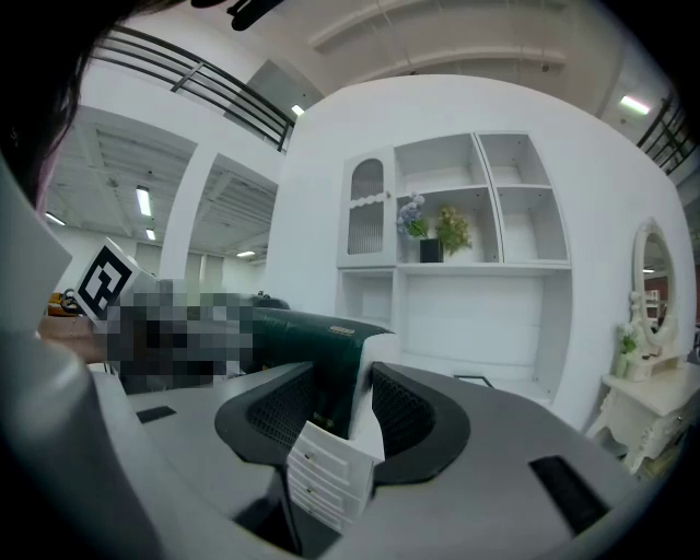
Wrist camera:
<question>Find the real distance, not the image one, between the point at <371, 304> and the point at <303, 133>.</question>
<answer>2.21 meters</answer>
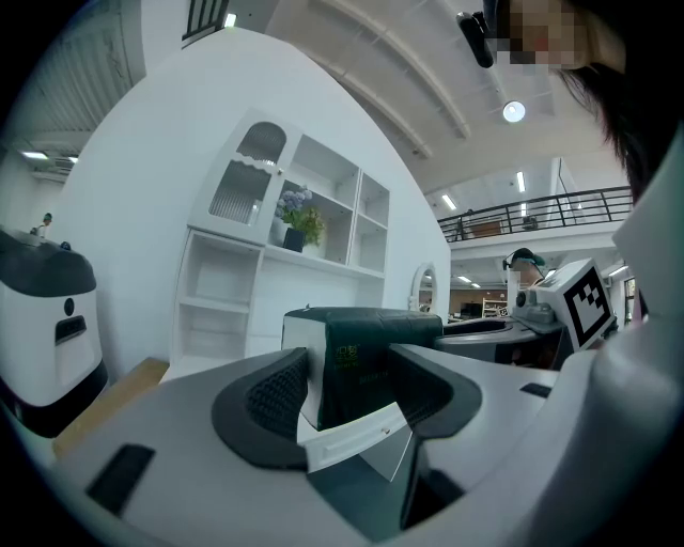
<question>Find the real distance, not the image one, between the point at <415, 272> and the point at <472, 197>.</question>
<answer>5.66 meters</answer>
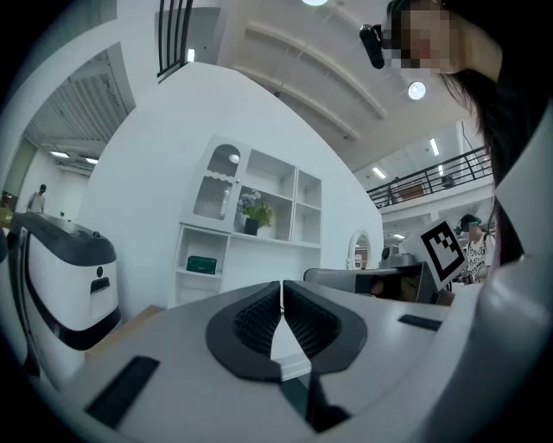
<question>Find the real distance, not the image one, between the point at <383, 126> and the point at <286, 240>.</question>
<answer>6.50 meters</answer>
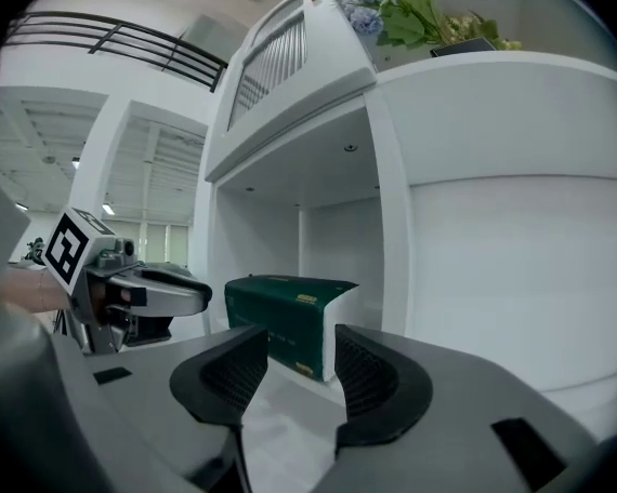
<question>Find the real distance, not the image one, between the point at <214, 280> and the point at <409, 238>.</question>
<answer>0.27 meters</answer>
